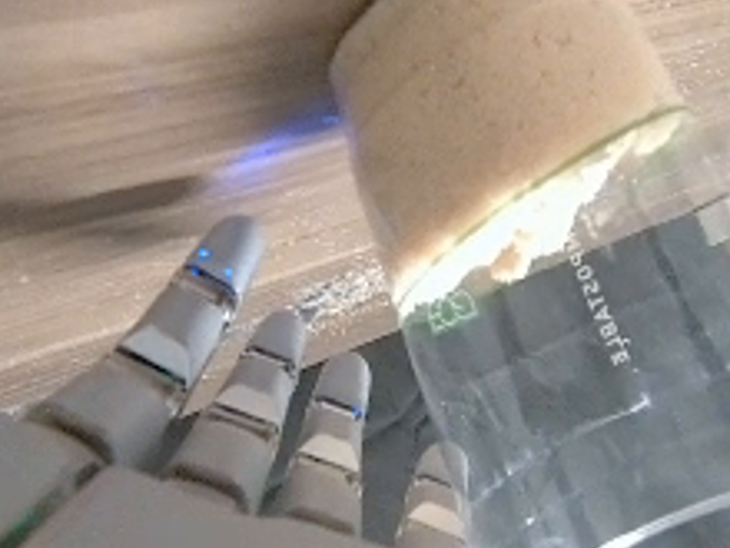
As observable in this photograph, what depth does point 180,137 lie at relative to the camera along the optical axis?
0.165m

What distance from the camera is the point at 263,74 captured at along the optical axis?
0.155 meters

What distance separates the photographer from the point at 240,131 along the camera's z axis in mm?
174

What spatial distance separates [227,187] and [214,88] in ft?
0.167

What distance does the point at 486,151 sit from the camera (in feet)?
0.406

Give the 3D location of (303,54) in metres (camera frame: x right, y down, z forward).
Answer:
(-0.012, -0.040, 0.154)

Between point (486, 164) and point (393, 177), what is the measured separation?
0.058 feet

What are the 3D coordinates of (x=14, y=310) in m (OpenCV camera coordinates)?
(-0.099, 0.011, 0.219)

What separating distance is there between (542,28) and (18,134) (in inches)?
3.69

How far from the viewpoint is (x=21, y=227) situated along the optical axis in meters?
0.172

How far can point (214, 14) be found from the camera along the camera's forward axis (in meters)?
0.129

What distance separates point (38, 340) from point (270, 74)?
0.477 feet

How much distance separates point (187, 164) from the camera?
177 mm

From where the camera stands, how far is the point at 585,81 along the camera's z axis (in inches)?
4.87
